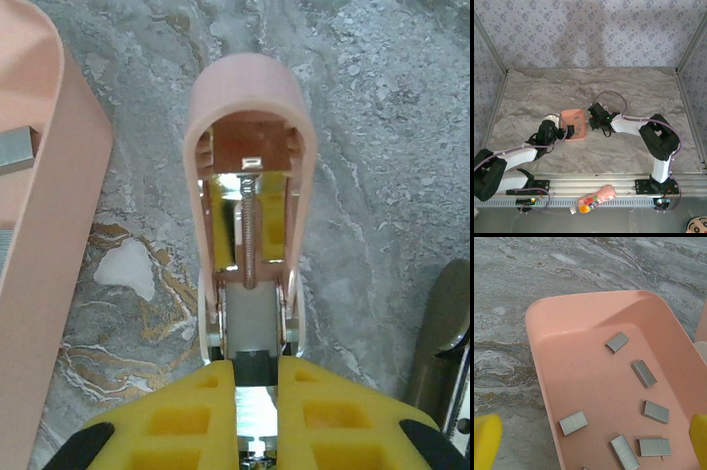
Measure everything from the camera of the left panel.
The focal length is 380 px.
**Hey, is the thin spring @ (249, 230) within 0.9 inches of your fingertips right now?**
No.

